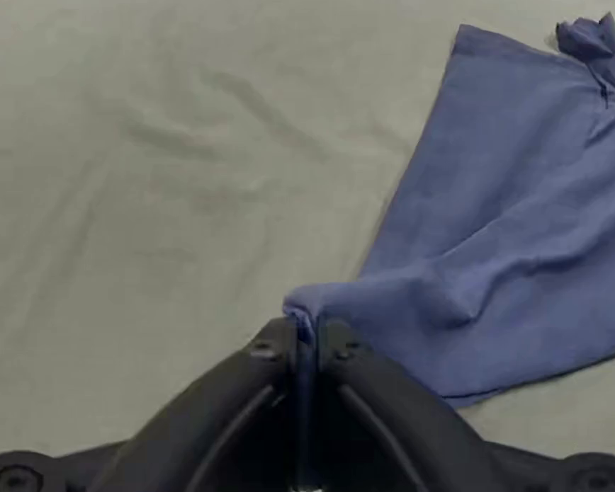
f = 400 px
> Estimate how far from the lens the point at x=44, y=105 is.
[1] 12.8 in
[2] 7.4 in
[1]
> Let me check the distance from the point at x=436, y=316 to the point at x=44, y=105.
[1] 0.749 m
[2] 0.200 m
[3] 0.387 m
[3]
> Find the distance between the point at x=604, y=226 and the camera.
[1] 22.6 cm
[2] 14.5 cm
[1]
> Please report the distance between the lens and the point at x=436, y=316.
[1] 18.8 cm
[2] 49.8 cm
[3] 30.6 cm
[1]
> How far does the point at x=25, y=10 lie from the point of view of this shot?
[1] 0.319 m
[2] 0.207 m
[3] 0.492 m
[3]
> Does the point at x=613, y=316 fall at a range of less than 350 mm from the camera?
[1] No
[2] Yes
[2]
